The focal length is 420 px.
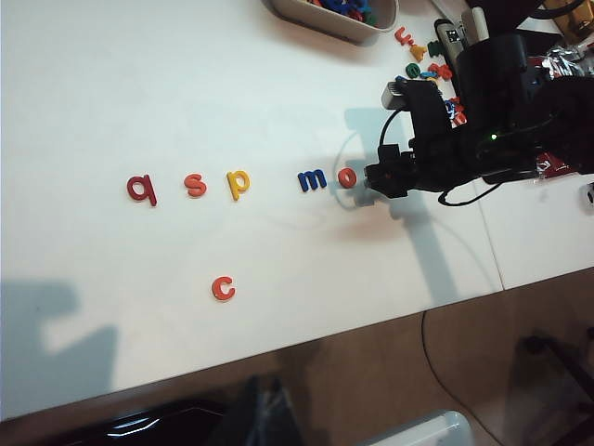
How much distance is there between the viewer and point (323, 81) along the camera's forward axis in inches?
22.04

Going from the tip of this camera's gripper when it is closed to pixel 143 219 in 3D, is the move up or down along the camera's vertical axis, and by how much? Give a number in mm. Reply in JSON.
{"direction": "up", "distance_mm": 42}

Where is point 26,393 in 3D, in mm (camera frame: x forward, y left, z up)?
(344, 227, -138)

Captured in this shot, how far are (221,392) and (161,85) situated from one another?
2.877ft

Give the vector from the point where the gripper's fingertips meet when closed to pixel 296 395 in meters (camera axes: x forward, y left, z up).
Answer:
(1.096, 0.015, -0.444)

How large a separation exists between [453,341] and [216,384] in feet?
2.761

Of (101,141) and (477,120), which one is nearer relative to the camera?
(477,120)

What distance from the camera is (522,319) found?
5.451 ft

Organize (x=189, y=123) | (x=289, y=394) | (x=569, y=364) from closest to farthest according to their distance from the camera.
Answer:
(x=189, y=123), (x=289, y=394), (x=569, y=364)

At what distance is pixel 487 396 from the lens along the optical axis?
4.903ft

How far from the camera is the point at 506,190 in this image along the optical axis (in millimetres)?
665

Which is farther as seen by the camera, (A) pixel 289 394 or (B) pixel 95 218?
(A) pixel 289 394

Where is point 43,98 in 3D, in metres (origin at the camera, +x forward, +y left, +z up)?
(0.404, 0.250, 0.120)

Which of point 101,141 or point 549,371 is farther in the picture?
point 549,371

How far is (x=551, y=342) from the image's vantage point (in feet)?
5.446

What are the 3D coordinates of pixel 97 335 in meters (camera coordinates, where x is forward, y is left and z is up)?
(0.376, 0.184, -0.099)

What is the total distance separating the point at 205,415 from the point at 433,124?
882 mm

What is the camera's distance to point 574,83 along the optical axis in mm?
302

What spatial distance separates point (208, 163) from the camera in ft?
1.511

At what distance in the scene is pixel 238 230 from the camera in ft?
1.498

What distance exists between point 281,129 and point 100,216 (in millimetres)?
226

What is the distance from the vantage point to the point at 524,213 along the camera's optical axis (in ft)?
2.202

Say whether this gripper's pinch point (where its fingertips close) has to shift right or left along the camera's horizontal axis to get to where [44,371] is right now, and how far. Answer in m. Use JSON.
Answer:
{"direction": "left", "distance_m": 0.208}

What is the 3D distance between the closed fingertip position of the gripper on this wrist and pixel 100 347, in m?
0.336

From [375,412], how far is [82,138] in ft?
3.848

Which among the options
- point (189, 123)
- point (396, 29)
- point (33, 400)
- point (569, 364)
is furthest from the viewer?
point (569, 364)

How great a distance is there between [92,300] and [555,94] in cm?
41.6
